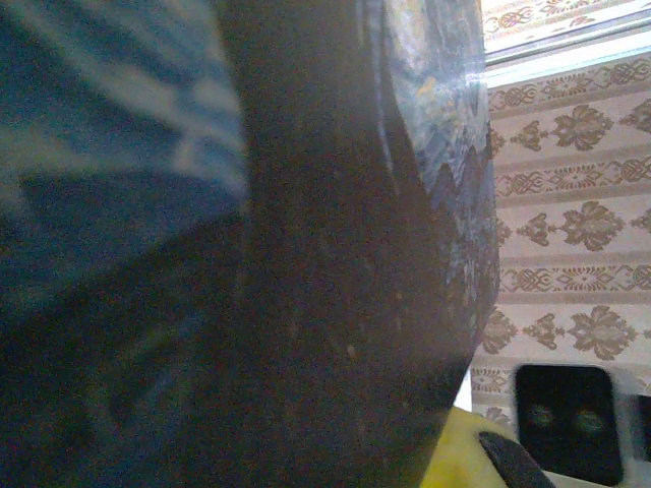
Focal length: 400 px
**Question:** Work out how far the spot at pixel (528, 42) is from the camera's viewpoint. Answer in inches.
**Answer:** 22.5 inches

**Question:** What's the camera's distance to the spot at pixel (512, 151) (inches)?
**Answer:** 23.3 inches

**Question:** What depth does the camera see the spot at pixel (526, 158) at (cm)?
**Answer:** 58.2 centimetres

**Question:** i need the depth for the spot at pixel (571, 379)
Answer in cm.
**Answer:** 15.4 centimetres

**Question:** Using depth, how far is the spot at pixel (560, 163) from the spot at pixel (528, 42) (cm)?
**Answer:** 18.4 centimetres

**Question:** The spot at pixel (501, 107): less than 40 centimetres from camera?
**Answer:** No

